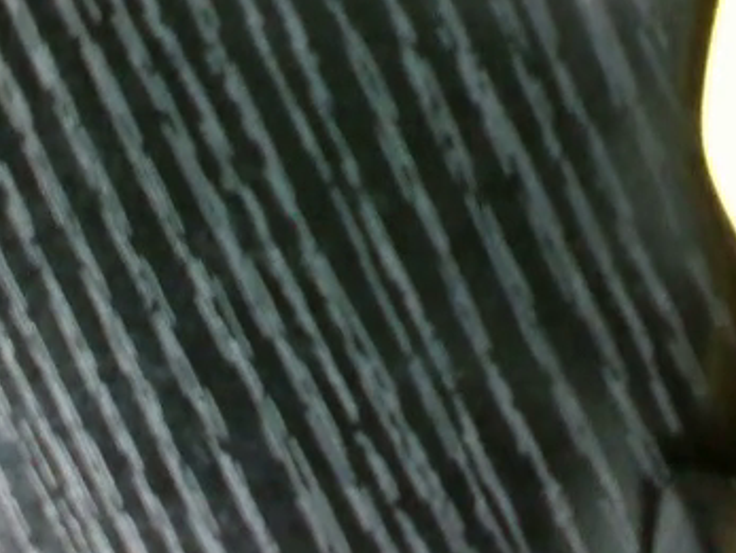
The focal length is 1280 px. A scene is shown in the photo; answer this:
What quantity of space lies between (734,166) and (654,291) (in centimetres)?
1.4

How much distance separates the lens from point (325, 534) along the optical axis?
0.13 meters

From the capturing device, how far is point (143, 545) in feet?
0.41

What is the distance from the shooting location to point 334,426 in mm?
125

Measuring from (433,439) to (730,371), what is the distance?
0.096 ft

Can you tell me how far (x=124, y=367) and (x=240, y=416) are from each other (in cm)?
1.2

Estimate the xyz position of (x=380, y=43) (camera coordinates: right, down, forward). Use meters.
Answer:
(0.001, -0.022, 0.118)

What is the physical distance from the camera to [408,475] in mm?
126

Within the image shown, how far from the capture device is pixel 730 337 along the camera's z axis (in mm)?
126

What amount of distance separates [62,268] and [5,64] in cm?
2.0

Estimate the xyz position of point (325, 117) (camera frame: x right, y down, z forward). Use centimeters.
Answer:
(-0.4, -1.5, 11.9)

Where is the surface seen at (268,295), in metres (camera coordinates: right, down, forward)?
(-0.009, 0.002, 0.122)

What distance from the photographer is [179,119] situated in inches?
4.66

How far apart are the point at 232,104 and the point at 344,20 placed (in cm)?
1.3

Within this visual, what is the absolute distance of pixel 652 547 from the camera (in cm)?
12.3

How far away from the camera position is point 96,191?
0.12m

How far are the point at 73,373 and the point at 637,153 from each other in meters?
0.06

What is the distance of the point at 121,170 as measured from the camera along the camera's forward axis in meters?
0.12
